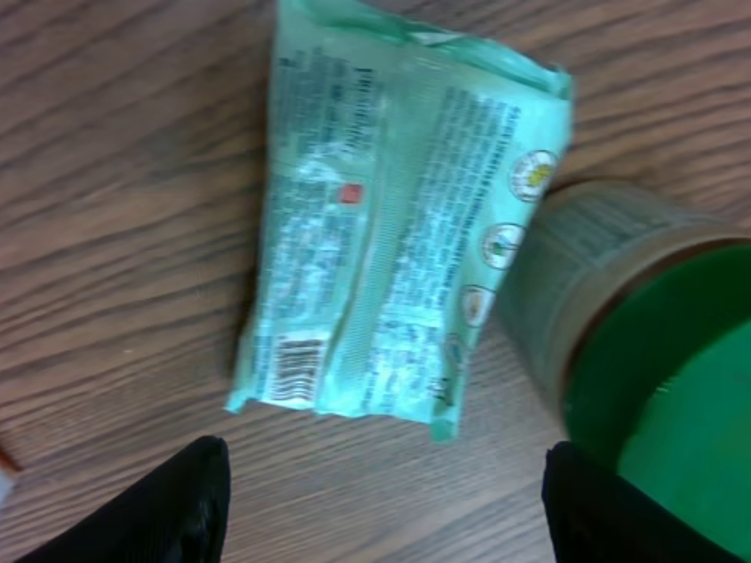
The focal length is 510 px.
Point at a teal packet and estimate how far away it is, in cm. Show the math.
Position in the image: (418, 141)
Edges: (264, 201), (521, 238)
Size in the image = √((521 − 264)² + (238 − 201)²) = 260 px
Real size ≈ 6.5 cm
Depth = focal length × real size / size in the image = 510 × 6.5 / 260 = 12.8 cm
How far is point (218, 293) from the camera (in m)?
0.16
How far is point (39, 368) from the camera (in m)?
0.16
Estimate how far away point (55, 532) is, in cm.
18.7
